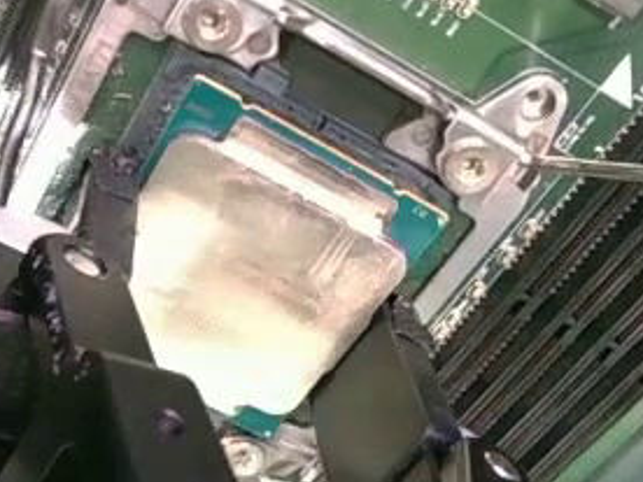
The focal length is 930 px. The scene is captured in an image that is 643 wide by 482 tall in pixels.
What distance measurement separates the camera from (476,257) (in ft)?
0.536

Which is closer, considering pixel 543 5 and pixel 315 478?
pixel 543 5

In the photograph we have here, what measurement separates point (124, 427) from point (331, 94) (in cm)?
8.0

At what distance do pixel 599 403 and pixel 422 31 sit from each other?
82 millimetres

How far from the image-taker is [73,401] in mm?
87

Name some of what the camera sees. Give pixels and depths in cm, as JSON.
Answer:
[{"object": "cpu", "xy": [262, 241], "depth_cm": 14.1}]

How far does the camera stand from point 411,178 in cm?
15.3

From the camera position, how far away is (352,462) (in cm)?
13.8

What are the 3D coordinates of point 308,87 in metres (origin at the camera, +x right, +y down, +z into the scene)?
(-0.002, -0.023, 0.146)

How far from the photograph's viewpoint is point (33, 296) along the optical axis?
0.342ft

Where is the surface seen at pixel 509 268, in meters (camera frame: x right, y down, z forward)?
(0.032, 0.005, 0.167)

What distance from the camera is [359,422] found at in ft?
0.467

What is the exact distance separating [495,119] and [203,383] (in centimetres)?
6.3

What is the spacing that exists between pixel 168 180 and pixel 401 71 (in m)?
0.039

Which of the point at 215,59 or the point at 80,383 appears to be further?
the point at 215,59

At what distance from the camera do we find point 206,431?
85 mm

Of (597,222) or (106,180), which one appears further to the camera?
(597,222)

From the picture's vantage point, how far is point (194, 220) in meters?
0.138
